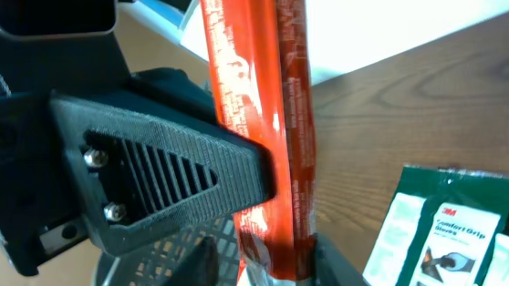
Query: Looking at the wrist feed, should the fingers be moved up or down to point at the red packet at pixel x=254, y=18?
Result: Head up to aim at the red packet at pixel x=254, y=18.
